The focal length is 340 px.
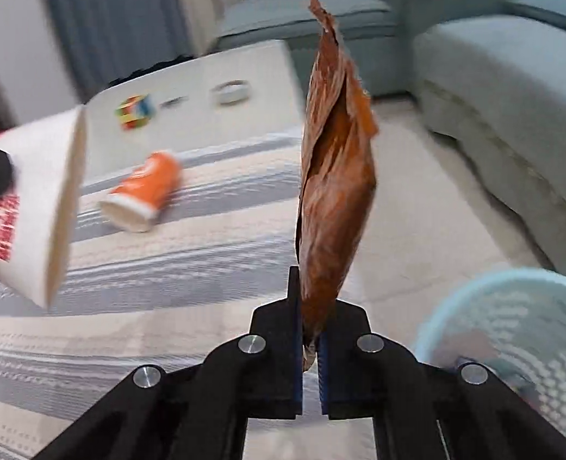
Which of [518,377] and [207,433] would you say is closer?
[207,433]

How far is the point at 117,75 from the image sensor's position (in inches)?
77.64

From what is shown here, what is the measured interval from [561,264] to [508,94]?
401 millimetres

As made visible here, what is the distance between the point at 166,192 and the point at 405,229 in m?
0.624

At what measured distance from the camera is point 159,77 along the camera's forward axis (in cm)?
92.6

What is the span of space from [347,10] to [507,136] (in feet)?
2.467

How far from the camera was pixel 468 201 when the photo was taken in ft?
2.725

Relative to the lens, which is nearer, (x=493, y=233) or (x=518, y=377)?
(x=518, y=377)

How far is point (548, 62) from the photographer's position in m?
0.494

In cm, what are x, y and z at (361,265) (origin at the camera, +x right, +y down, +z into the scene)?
(18.5, 8.6, 78.3)

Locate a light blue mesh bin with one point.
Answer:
[528,354]

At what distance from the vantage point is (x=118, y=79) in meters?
1.990

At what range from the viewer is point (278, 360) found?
7.9 cm

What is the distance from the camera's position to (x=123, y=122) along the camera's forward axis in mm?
653

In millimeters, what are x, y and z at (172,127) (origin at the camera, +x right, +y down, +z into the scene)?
(-221, -197, 616)

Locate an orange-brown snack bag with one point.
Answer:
[333, 180]

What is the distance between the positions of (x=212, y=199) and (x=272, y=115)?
0.223 metres

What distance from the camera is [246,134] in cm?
52.7

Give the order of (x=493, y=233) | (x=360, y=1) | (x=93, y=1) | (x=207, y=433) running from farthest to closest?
(x=93, y=1)
(x=360, y=1)
(x=493, y=233)
(x=207, y=433)
